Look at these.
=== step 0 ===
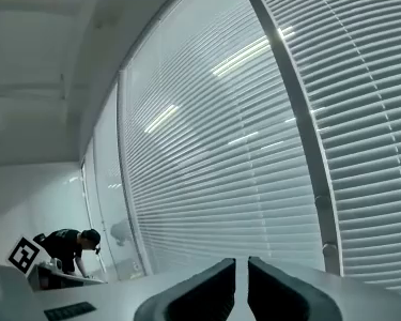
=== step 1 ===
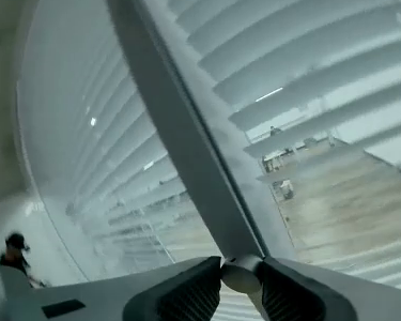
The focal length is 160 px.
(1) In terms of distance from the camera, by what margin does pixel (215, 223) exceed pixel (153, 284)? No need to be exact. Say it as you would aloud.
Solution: Five centimetres.
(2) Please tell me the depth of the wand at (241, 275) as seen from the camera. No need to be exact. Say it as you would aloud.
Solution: Nine centimetres.
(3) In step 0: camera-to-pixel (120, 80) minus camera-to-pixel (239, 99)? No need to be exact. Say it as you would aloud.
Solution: Eighty-three centimetres.
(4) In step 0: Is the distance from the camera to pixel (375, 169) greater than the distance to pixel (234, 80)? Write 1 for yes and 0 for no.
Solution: 0
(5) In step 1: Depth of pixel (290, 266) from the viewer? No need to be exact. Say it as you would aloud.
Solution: Seven centimetres.
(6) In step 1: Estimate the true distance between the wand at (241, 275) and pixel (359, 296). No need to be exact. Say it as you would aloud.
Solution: Seven centimetres.
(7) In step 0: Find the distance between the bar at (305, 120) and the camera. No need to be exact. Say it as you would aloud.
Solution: Thirty centimetres.
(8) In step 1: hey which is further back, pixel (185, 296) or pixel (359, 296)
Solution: Pixel (185, 296).
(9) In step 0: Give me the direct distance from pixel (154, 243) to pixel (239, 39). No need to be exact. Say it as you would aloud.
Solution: One hundred four centimetres.
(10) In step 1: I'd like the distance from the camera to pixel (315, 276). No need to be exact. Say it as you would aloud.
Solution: Five centimetres.
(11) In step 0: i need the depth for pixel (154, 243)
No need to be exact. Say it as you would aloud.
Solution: Eighty-seven centimetres.
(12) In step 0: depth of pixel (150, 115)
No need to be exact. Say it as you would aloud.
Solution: Eighty-seven centimetres.
